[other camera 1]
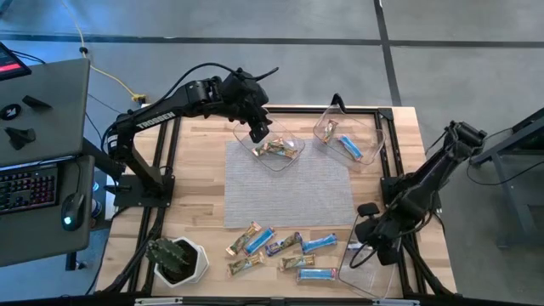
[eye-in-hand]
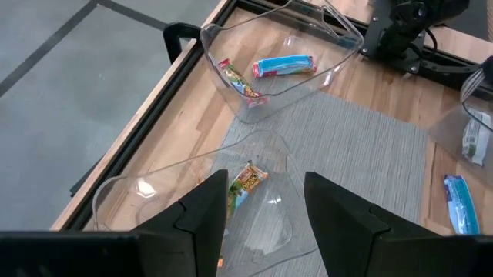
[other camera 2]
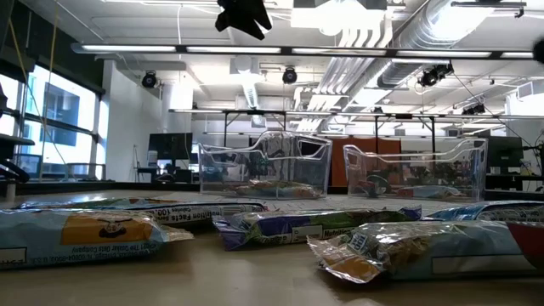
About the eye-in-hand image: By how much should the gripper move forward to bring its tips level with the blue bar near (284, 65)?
432mm

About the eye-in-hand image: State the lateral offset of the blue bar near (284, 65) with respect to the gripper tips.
right by 62mm

